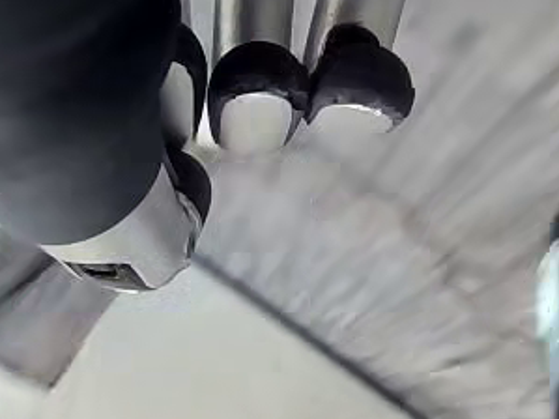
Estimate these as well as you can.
further back: the spot at pixel <193, 380> or the spot at pixel <356, 77>	spot at pixel <193, 380>
the spot at pixel <116, 193> compared to the spot at pixel <184, 367>, nearer	spot at pixel <116, 193>
estimated 3D distance, the spot at pixel <356, 77> to the spot at pixel <116, 193> (cm)	6
nearest pick (the spot at pixel <90, 152>, the spot at pixel <242, 49>)	spot at pixel <90, 152>
the spot at pixel <25, 165> distance from viewpoint (cm)	6
d(the spot at pixel <242, 49>, the spot at pixel <90, 152>) (cm)	6
